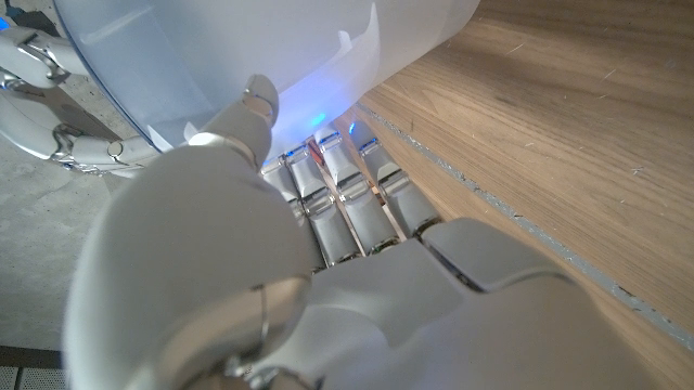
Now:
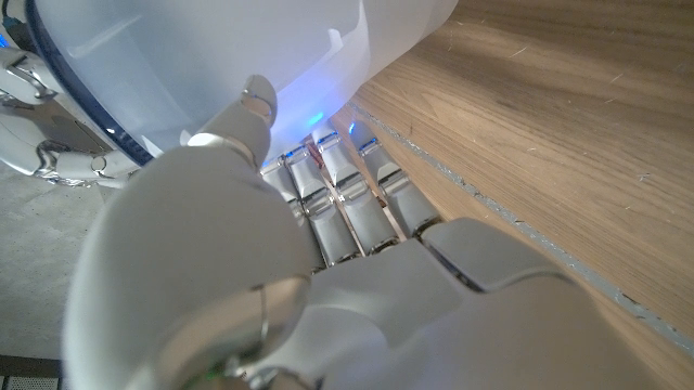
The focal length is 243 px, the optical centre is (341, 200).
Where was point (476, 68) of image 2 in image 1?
[475, 65]
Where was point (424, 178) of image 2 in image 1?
[425, 173]
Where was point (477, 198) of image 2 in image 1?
[477, 193]
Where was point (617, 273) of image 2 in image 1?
[613, 266]
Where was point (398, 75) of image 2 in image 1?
[399, 71]
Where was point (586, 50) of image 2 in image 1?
[580, 46]
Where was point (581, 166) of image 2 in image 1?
[578, 160]
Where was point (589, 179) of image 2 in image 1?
[585, 173]
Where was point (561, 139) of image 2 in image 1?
[557, 134]
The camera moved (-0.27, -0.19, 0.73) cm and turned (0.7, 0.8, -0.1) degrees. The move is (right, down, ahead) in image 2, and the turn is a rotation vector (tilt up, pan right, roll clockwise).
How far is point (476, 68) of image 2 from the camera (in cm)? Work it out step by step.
Same point in image 1: (475, 65)
Lens distortion: small, but non-square pixels can throw off triangulation
Depth ≈ 25.1 cm
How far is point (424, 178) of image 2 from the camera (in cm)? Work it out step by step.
Same point in image 1: (425, 173)
Lens distortion: small
Corrected for the turn = (425, 173) rotated by (-0.7, -0.8, 0.1) degrees = (421, 176)
Disparity in x = 421 - 424 = -3 px, too small to triangulate
Depth ≈ 44.7 cm
